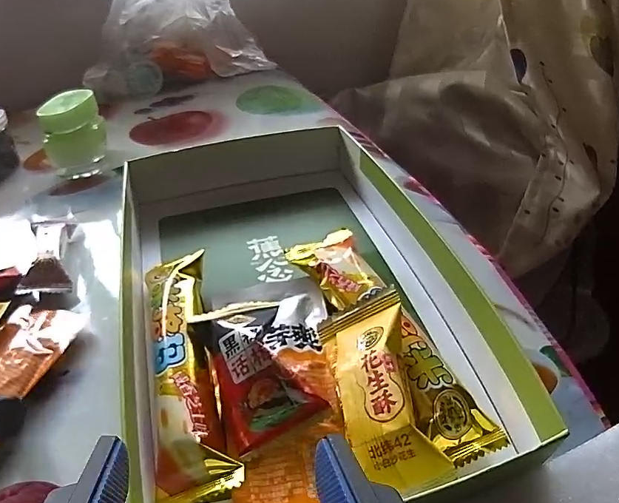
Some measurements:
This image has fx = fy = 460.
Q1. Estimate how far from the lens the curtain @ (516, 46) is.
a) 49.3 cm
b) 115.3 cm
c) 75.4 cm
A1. a

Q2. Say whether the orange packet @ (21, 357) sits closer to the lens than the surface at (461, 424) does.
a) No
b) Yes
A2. a

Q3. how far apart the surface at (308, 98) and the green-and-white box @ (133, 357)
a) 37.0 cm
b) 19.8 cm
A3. a

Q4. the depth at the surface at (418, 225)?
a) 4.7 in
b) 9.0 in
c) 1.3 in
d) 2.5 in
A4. b

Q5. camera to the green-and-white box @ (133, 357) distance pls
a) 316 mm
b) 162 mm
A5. b

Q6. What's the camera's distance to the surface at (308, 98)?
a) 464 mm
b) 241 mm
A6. a

